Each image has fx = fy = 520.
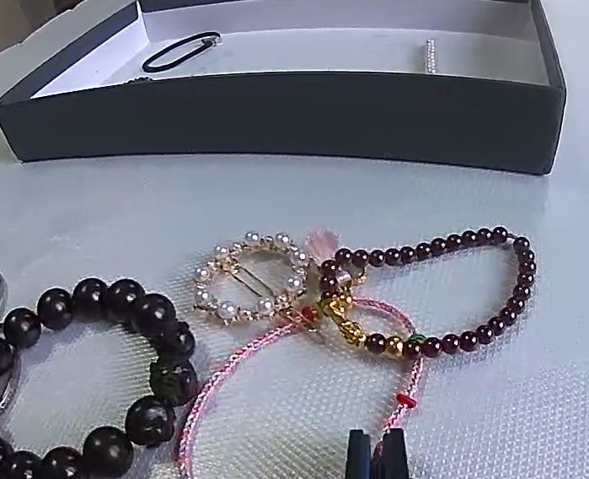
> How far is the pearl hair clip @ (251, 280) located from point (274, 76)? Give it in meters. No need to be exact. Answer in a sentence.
The distance from the pearl hair clip @ (251, 280) to point (274, 76) is 0.08 m.
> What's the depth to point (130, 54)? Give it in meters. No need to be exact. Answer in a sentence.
The estimated depth of point (130, 54) from the camera is 0.38 m.
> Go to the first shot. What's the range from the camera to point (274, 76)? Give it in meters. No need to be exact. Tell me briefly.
Point (274, 76) appears at a camera distance of 0.20 m.
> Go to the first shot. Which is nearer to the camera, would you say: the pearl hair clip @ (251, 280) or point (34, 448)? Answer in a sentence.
In the comparison between the pearl hair clip @ (251, 280) and point (34, 448), the closer to the camera is point (34, 448).
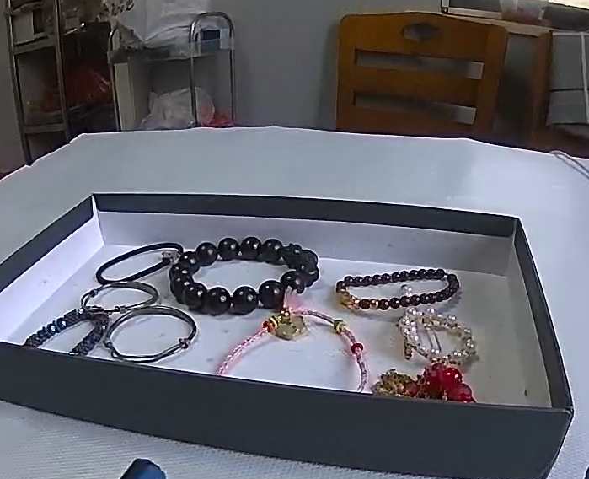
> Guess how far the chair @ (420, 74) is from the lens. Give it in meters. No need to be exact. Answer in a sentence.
From the look of it, the chair @ (420, 74) is 1.18 m from the camera.
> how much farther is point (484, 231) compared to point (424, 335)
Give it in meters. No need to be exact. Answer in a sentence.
The distance from the camera to point (484, 231) minus the distance to point (424, 335) comes out to 0.04 m.
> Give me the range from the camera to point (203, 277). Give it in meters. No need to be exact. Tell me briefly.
Along the camera's viewing axis, point (203, 277) is 0.32 m out.
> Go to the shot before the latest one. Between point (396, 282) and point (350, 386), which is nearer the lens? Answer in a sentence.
Of point (350, 386) and point (396, 282), the camera is closer to point (350, 386).
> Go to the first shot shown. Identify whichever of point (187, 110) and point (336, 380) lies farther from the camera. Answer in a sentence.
Of point (187, 110) and point (336, 380), the one sitting further away is point (187, 110).
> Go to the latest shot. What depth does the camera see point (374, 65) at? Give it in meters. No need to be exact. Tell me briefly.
The depth of point (374, 65) is 1.25 m.
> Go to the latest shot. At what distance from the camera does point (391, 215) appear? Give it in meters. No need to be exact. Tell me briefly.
Measured from the camera, point (391, 215) is 0.31 m away.
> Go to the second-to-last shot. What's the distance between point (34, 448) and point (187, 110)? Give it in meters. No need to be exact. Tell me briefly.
The straight-line distance between point (34, 448) and point (187, 110) is 0.15 m.
